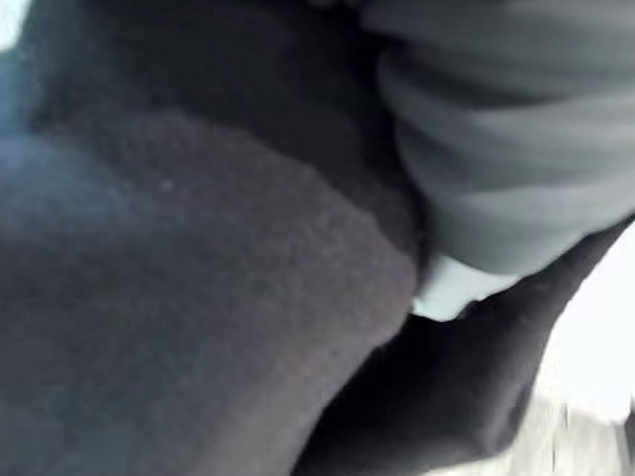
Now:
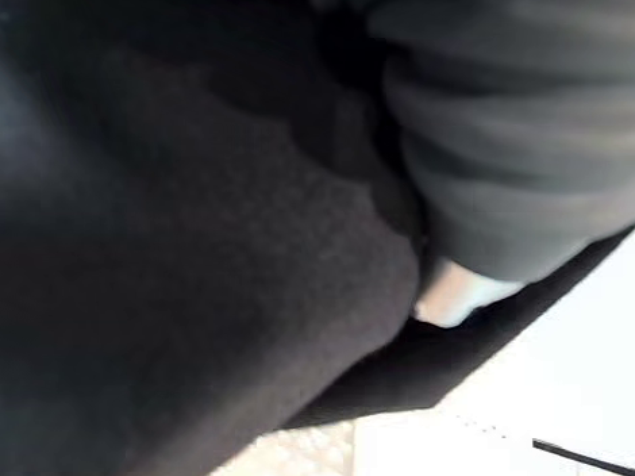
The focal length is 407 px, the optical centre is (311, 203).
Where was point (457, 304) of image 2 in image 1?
on the gripper
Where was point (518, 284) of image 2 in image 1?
on the gripper
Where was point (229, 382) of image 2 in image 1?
moved
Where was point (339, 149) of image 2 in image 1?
moved
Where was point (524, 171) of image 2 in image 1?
on the gripper
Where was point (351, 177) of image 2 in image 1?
moved
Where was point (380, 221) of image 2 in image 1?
moved
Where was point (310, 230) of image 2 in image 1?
moved
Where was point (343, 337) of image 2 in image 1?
on the gripper
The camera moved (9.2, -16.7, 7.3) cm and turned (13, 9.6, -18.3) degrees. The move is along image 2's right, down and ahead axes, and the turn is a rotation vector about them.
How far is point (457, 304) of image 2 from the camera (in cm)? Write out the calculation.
In image 1: it moves with the camera, so can't triangulate
Estimated depth ≈ 8.5 cm
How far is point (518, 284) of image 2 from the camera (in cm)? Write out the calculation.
In image 1: it moves with the camera, so can't triangulate
Estimated depth ≈ 8.0 cm
